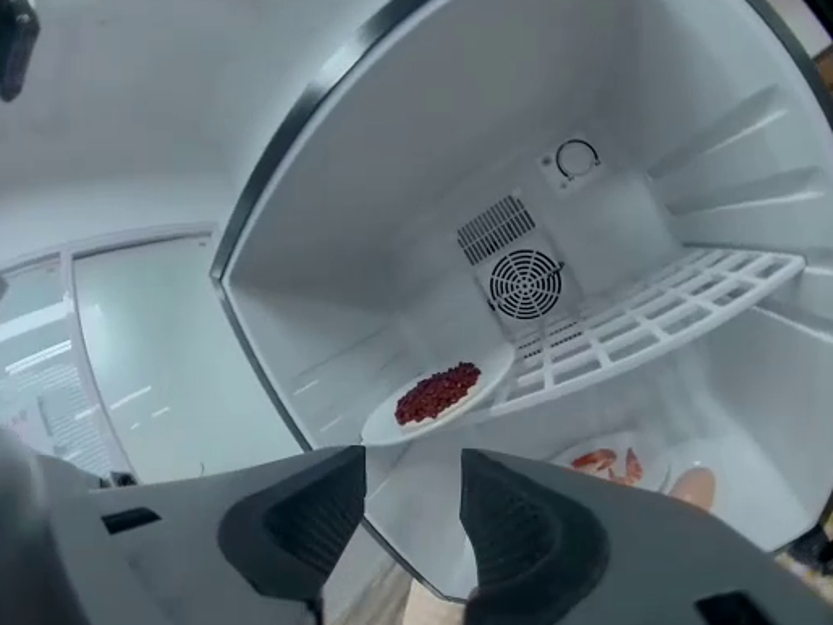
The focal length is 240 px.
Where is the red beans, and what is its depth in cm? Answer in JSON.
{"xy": [439, 392], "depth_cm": 20.3}
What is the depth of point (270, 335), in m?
0.203
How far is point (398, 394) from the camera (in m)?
0.272
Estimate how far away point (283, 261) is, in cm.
20.2
